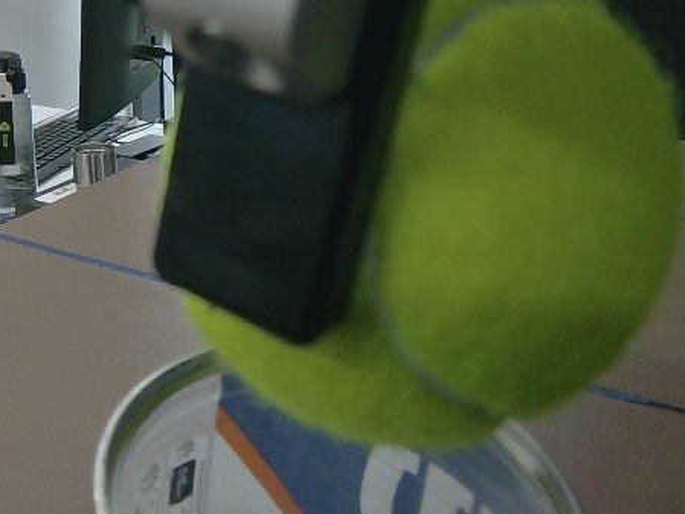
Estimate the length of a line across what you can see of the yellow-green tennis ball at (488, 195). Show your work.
Real size ≈ 8.4 cm
Opposite edges: (336, 433), (607, 9)
Size in pixels = sqrt((607 - 336)^2 + (433 - 9)^2) = 503 px
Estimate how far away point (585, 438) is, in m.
0.447
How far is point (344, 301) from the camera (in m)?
0.105
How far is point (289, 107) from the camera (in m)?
0.091
